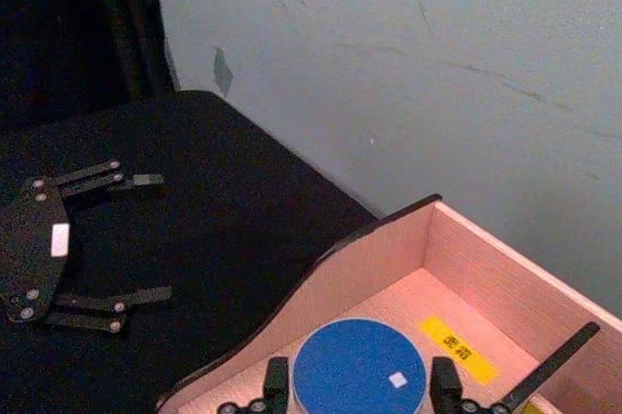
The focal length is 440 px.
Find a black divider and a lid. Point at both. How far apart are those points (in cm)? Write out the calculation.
Black divider: pixel (549, 363), depth ≈ 18.5 cm
Lid: pixel (358, 373), depth ≈ 15.3 cm
Offset across the image ≈ 8.3 cm
Depth offset = 18.5 - 15.3 = 3.2 cm
Distance = sqrt(offset across the image^2 + depth offset^2) = sqrt(8.3^2 + 3.2^2) = 8.9 cm
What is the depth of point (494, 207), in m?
0.346
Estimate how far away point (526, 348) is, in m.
0.245
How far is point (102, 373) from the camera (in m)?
0.325
